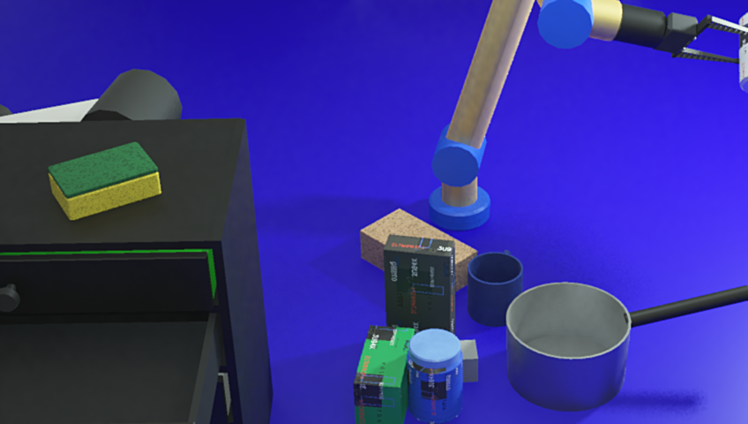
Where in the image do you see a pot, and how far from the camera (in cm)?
(582, 333), 200.0 cm

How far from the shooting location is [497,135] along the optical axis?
2.50 m

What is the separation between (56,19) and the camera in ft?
9.77

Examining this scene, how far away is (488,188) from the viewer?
2.35 meters

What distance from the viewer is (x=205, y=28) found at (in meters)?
2.91

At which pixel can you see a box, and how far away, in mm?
(420,283), 1920 mm

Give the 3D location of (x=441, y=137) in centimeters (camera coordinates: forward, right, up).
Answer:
(222.5, 10.9, 12.0)

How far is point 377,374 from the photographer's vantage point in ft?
6.02

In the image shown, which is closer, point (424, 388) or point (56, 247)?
point (56, 247)

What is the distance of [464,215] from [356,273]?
0.21 meters

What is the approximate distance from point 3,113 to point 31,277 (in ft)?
1.49

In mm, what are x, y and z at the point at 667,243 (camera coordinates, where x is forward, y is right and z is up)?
(2200, 468, -50)

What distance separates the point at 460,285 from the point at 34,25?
1.31 metres

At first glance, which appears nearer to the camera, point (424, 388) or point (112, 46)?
point (424, 388)

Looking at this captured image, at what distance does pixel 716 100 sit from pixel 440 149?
679 millimetres

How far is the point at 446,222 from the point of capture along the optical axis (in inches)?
88.29

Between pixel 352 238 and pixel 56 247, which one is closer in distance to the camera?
pixel 56 247

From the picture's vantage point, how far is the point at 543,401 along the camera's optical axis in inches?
74.01

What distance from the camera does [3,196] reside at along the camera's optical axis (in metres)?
1.56
